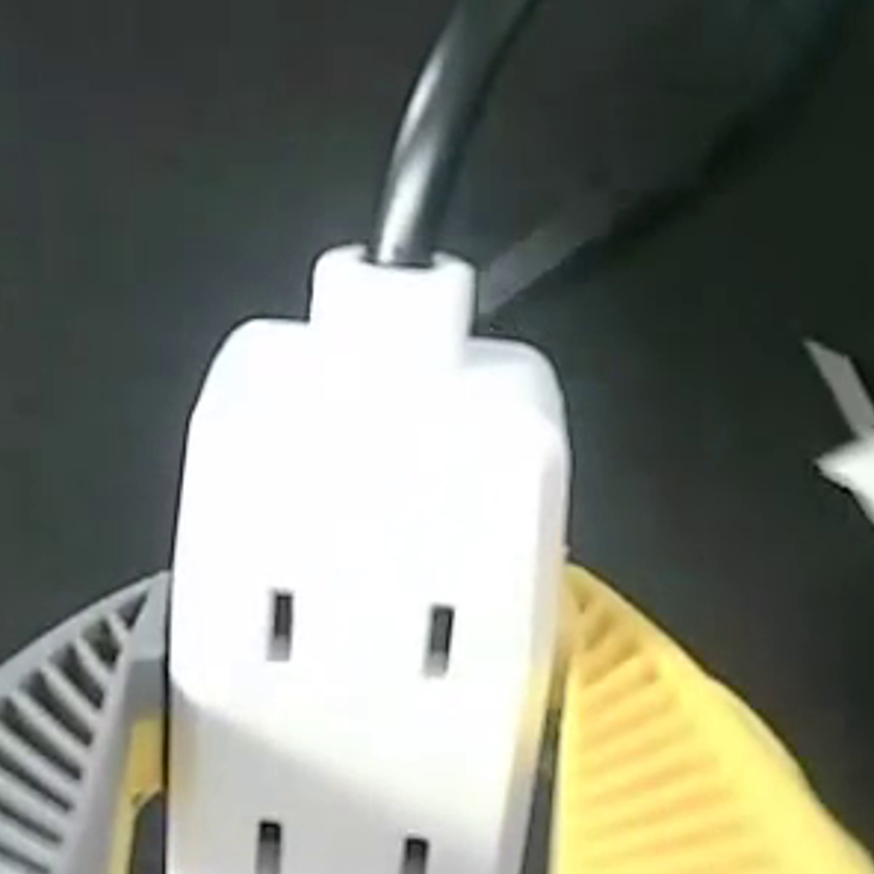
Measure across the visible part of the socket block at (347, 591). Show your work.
Physical size: about 3.1 cm
Edges: (174, 571), (555, 615)
Size in the image = sqrt((555 - 174)^2 + (615 - 571)^2) = 384 px
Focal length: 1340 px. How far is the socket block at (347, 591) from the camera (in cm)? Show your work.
Distance = focal length * physical size / size in the image = 1340 * 3.1 / 384 = 10.8 cm
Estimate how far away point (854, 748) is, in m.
0.187
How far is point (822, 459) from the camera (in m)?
0.192
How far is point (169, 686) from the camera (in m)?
0.114
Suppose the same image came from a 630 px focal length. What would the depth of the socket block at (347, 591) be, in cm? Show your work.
Distance = focal length * physical size / size in the image = 630 * 3.1 / 384 = 5.1 cm
